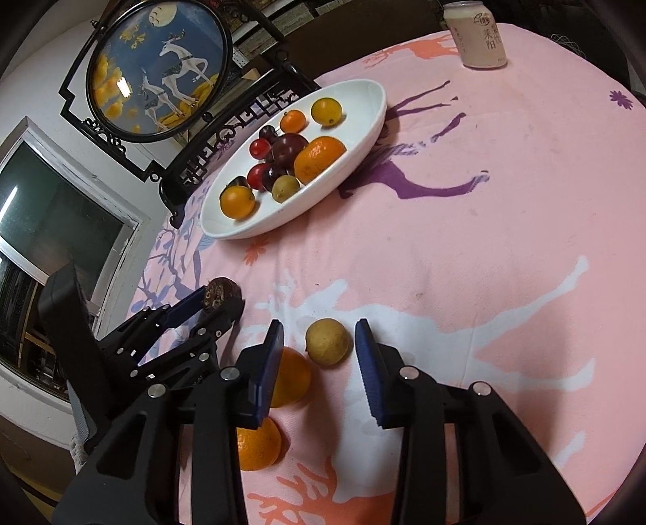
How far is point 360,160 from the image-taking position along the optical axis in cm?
17.6

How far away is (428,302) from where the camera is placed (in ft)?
0.391

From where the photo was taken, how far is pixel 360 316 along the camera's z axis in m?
0.139

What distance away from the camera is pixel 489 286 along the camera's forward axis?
0.336 ft

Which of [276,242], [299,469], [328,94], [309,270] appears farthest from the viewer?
[328,94]

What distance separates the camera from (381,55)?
0.340 metres

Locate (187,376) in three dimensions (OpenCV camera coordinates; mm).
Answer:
(-77, 65, 119)

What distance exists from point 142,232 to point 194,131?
65.5 cm

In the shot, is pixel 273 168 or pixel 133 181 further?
pixel 133 181

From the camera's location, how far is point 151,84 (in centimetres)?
28.0

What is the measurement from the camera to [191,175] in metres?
0.454

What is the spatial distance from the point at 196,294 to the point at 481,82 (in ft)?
1.187

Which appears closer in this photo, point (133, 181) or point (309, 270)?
point (309, 270)

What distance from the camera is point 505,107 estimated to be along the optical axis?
13.7 cm

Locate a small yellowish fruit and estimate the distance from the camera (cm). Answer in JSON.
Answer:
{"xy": [327, 341], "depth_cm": 12.1}

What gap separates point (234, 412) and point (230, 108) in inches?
18.43

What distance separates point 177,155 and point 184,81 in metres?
0.158

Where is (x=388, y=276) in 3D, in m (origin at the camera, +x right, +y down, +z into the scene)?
(0.040, 0.007, 0.141)
